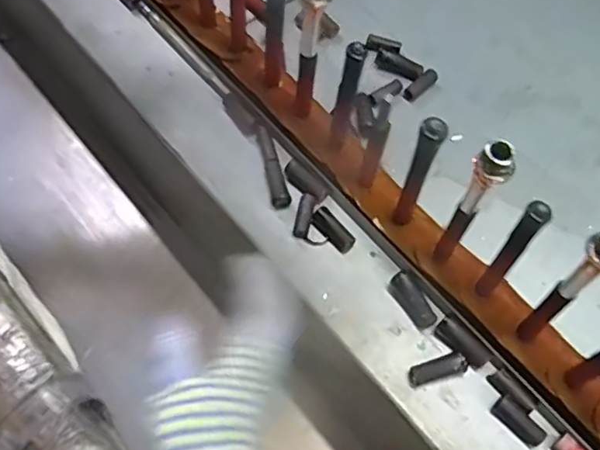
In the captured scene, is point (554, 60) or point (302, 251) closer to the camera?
point (302, 251)

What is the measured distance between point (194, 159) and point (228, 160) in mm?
35

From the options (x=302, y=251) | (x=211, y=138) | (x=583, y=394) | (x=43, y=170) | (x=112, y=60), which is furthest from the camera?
(x=43, y=170)

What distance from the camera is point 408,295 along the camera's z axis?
1.724 ft

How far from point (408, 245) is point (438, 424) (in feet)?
0.525

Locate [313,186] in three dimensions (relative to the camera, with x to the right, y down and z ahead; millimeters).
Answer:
(14, -38, 588)

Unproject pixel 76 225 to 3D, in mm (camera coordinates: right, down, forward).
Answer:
(-281, 0, 792)

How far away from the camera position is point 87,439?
0.605 meters

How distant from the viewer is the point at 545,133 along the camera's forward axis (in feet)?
2.125

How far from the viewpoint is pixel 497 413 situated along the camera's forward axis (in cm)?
49.0

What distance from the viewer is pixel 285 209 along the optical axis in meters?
0.583

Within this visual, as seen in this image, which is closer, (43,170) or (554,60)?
(554,60)

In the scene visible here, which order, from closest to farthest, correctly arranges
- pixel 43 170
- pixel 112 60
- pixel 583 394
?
pixel 583 394, pixel 112 60, pixel 43 170

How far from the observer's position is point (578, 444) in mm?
466

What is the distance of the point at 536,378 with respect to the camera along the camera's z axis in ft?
1.586

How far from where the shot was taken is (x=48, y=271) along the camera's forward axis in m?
0.786

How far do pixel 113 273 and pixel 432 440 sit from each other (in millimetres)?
490

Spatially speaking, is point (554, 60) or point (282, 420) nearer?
point (282, 420)

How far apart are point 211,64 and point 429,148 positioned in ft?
1.006

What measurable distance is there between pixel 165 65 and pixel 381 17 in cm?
26.3

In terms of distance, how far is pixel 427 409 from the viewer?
0.493 m

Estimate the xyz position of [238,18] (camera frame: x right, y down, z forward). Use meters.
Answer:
(-0.062, -0.214, 0.625)

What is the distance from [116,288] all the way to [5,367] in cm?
19.1
